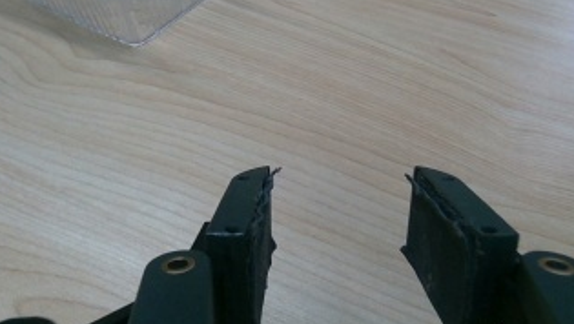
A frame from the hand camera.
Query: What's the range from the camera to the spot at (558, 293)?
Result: About 5.8 cm
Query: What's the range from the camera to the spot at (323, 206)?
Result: About 17.3 cm
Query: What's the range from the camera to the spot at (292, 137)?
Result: About 19.7 cm
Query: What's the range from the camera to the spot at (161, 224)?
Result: About 16.7 cm
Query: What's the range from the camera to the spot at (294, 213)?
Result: About 17.1 cm
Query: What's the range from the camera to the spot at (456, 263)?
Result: About 7.5 cm
